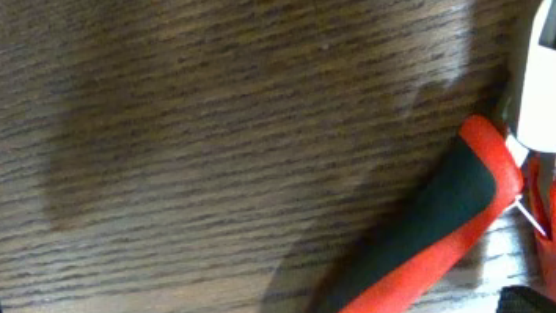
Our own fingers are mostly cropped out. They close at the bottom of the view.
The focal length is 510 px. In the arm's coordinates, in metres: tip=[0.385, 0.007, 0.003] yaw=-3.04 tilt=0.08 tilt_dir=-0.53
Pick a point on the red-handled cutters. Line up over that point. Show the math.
Red-handled cutters: pixel (553, 103)
Spot straight below the gripper: (250, 265)
Error right in the picture ≈ 0.049 m
Error up in the picture ≈ 0.042 m
Picture right, in the arm's axes = (cos(yaw), sin(yaw)) = (cos(-3.04), sin(-3.04)) = (-0.995, -0.101)
Picture up, in the arm's axes = (-sin(yaw), cos(yaw)) = (0.101, -0.995)
Move = error right * picture right + error up * picture up = 0.049 * (-0.995, -0.101) + 0.042 * (0.101, -0.995) = (-0.045, -0.047) m
New position = tip + move = (0.385, 0.007) + (-0.045, -0.047) = (0.340, -0.040) m
Distance to move = sqrt((-0.045)^2 + (-0.047)^2) = 0.065 m
Already lined up (within 0.02 m)? 0.065 >= 0.02, so no
